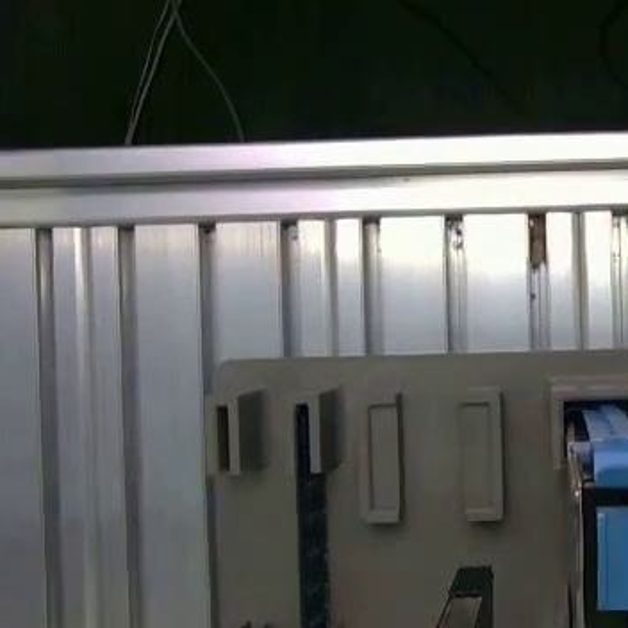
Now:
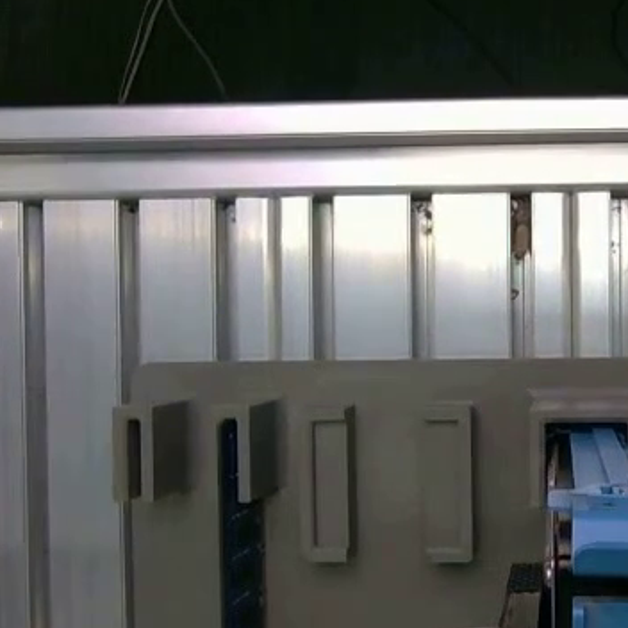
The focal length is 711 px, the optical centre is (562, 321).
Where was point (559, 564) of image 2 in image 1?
[584, 485]
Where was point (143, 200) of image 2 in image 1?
[219, 224]
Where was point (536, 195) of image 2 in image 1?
[549, 214]
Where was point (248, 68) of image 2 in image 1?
[256, 86]
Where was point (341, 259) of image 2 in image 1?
[388, 270]
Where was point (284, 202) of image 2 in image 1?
[338, 223]
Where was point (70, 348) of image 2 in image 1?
[159, 349]
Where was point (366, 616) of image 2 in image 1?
[414, 568]
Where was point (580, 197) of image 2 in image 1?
[586, 215]
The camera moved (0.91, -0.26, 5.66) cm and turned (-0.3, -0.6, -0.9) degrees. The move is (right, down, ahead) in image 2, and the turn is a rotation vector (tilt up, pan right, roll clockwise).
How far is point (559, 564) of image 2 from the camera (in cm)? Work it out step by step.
Same point in image 1: (584, 485)
Lens distortion: small
With the camera's turn undone = (584, 485) rotated by (0.3, 0.6, 0.9) degrees = (589, 482)
Parallax in y = 482 - 564 = -82 px
Pixels from centre = 482 - 321 = 161 px
Depth = (focal length * move down - pixels from centre * move ahead) / parallax = (711 * (-0.26) - 161 * 5.66) / (-82) = (-184.86 - 911.26) / (-82) = -1096.12 / (-82) = 13.4 cm
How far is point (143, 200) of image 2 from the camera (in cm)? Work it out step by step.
Same point in image 1: (219, 224)
Lens distortion: small
With the camera's turn undone = (219, 224) rotated by (0.3, 0.6, 0.9) degrees = (229, 215)
Parallax in x = 229 - 143 = 86 px
Pixels from centre = 229 - 562 = -333 px
Depth = (focal length * move right - pixels from centre * move ahead) / parallax = (711 * 0.91 - (-333) * 5.66) / 86 = (647.01 - (-1884.78)) / 86 = 2531.79 / 86 = 29.4 cm
